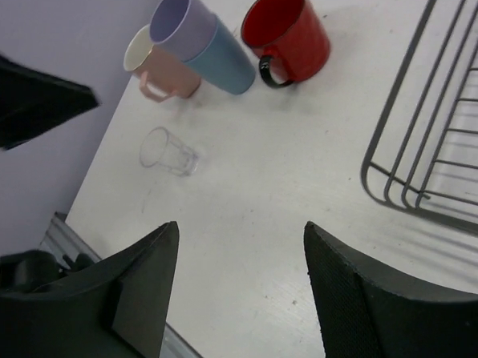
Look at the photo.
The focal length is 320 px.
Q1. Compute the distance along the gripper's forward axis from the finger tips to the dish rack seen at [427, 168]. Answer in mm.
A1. About 119 mm

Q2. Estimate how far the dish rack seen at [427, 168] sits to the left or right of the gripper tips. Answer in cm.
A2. 17.5 cm to the right

